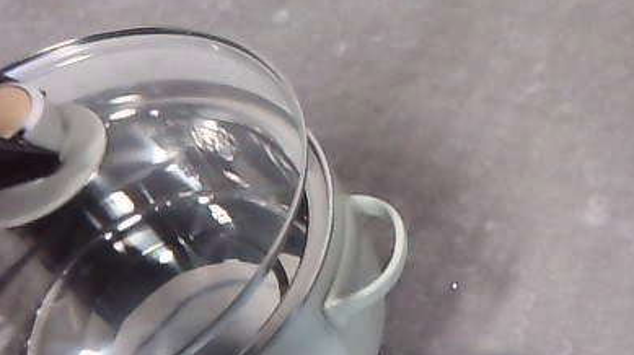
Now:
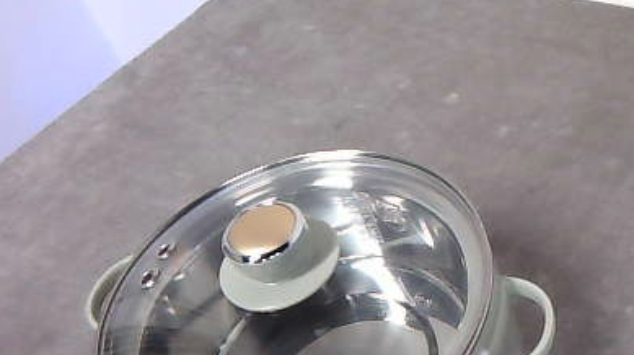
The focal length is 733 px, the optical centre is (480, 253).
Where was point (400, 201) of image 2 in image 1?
[220, 128]
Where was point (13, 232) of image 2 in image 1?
out of view
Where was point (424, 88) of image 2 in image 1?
[249, 7]
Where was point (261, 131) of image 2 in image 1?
hidden
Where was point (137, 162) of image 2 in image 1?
out of view
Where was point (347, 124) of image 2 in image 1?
hidden
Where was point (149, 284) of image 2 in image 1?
out of view
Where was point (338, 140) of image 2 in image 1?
hidden
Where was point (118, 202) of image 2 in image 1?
out of view
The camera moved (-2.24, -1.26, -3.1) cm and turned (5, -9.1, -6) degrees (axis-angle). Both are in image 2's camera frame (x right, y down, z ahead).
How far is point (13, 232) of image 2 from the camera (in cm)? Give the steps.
Match in image 1: out of view, so can't triangulate
Depth ≈ 72.6 cm
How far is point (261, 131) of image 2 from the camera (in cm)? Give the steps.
Match in image 1: hidden, so can't triangulate
Depth ≈ 76.7 cm
